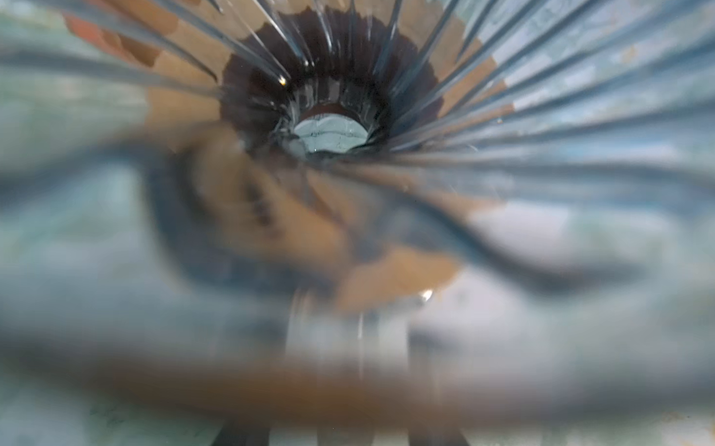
### How far is it from the point at x=8, y=342 over to the point at x=52, y=374? (Unit: meters)
0.027 m

### What's the distance to the point at x=52, y=374 from the camera position? (Unit: meters)
0.149 m

### Distance of the point at x=108, y=442 from the lens? (Unit: meters)
0.144 m

### Which sits further from the lens, the point at x=622, y=399 or the point at x=179, y=432?
The point at x=622, y=399

